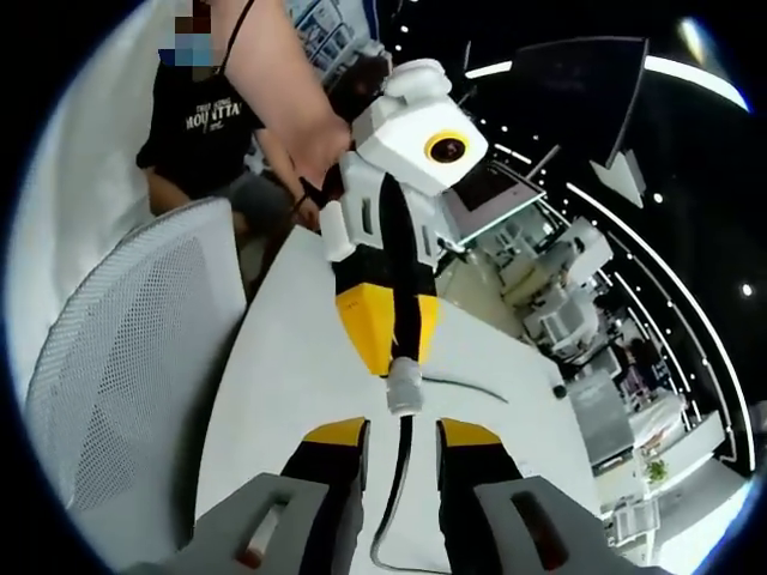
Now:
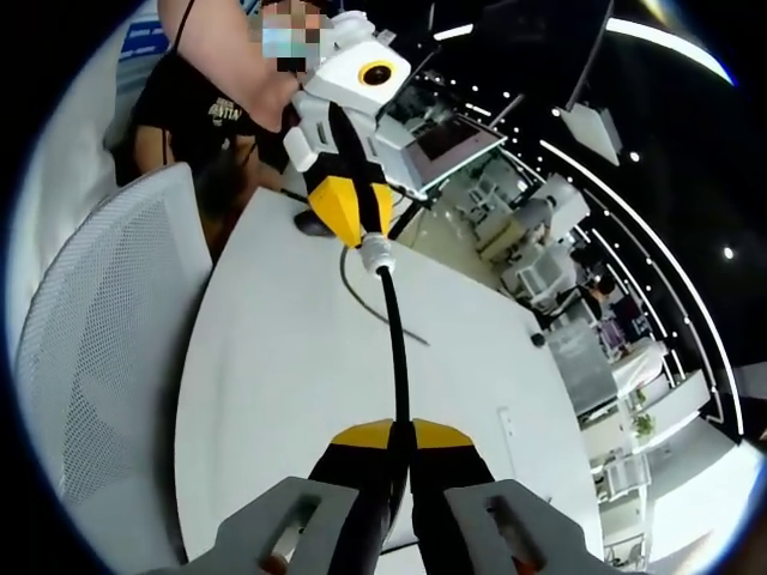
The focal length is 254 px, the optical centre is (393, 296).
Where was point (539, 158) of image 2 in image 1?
[565, 201]
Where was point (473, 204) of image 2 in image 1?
[500, 247]
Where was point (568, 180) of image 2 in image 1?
[593, 223]
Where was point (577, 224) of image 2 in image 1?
[600, 268]
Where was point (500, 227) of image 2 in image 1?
[525, 271]
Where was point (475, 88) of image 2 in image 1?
[504, 128]
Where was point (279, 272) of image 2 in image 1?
[315, 319]
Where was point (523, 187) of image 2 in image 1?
[548, 230]
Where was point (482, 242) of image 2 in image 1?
[507, 287]
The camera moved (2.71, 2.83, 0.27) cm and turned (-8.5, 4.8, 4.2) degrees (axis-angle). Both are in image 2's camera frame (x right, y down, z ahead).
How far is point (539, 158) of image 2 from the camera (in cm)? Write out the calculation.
Same point in image 1: (565, 201)
Lens distortion: too large to triangulate
Estimated depth ≈ 417.1 cm
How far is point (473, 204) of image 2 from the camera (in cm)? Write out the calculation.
Same point in image 1: (500, 247)
Lens distortion: too large to triangulate
Estimated depth ≈ 400.2 cm
